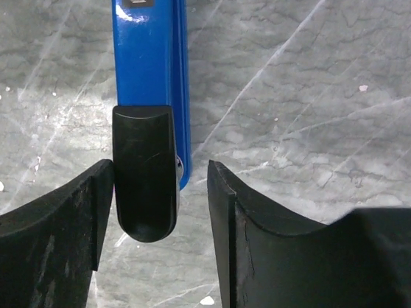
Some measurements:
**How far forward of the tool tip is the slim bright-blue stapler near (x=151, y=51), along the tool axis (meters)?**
0.027 meters.

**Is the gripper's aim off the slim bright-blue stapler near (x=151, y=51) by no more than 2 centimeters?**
No.

